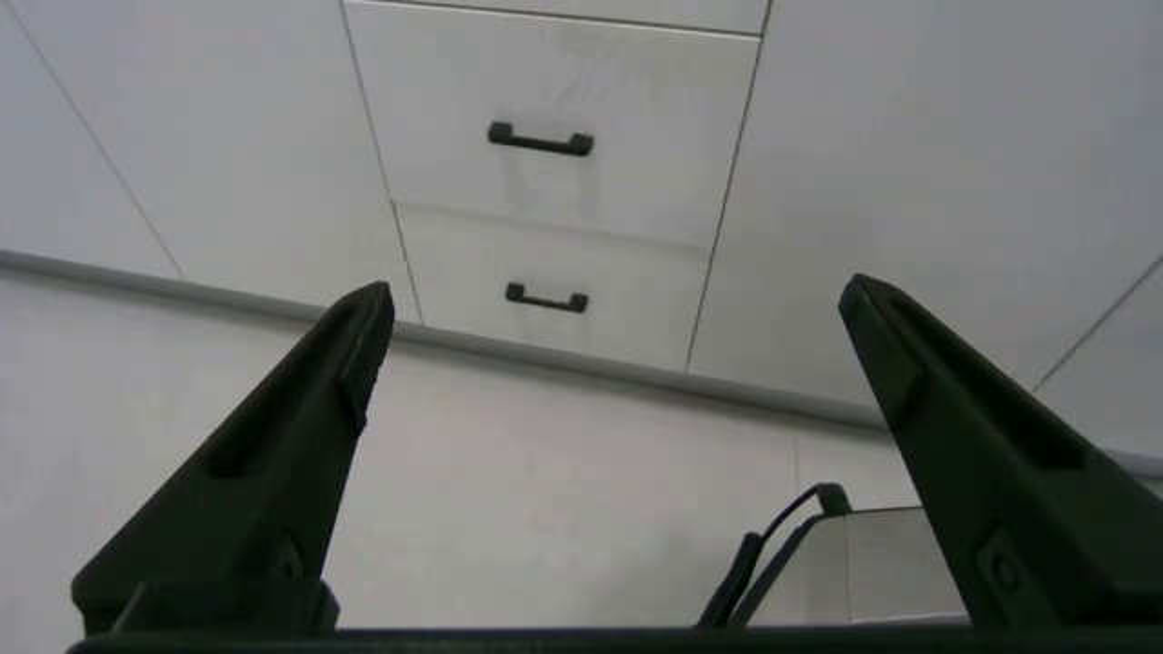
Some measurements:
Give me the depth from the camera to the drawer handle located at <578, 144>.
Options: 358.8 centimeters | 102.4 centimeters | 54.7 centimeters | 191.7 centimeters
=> 54.7 centimeters
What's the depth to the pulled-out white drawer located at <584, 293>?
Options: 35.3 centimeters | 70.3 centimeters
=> 70.3 centimeters
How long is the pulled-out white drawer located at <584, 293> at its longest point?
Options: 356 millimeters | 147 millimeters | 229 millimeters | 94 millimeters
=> 356 millimeters
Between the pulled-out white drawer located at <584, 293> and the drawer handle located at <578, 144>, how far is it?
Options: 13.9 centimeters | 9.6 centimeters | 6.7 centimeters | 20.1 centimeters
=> 20.1 centimeters
